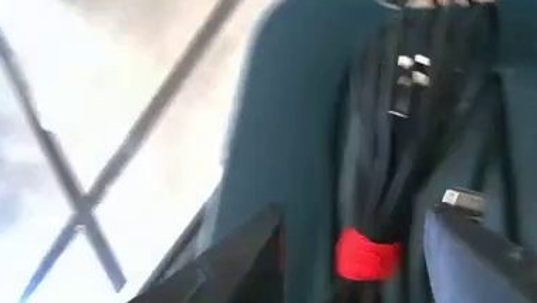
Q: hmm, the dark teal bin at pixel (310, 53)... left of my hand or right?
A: left
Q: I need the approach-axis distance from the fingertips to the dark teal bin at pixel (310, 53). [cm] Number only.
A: 12.0
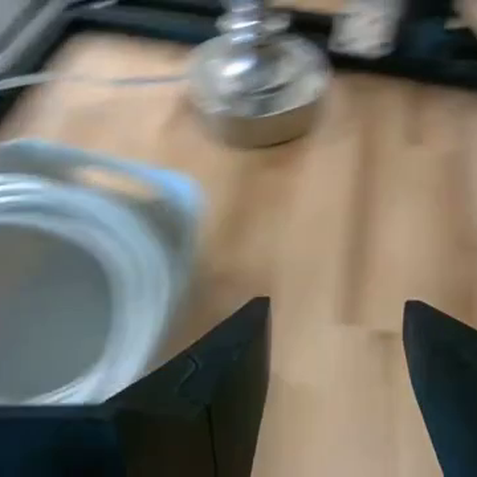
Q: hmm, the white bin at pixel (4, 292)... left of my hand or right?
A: left
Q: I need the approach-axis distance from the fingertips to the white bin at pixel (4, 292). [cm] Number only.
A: 15.3
